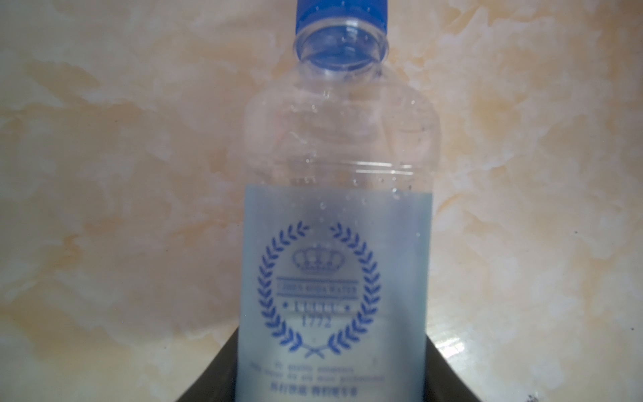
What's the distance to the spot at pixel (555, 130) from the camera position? 4.9 inches
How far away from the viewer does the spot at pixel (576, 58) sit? 4.9 inches
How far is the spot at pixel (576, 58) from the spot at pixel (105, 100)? 9.6 inches
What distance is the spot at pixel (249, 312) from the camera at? 2.4 inches
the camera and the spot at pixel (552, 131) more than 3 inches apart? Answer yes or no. Yes
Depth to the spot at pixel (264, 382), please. 2.2 inches
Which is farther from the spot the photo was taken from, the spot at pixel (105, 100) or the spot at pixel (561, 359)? The spot at pixel (561, 359)
